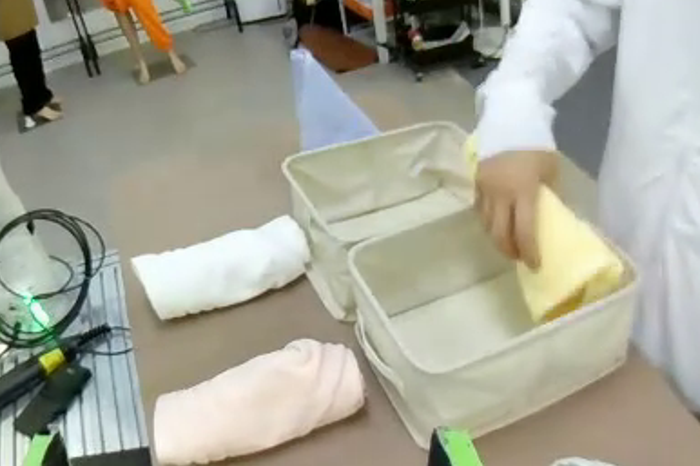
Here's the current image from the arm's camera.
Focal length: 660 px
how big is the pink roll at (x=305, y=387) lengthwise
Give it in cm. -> 24.2cm
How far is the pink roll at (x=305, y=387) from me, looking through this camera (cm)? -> 69.5cm
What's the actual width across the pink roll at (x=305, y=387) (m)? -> 0.096m
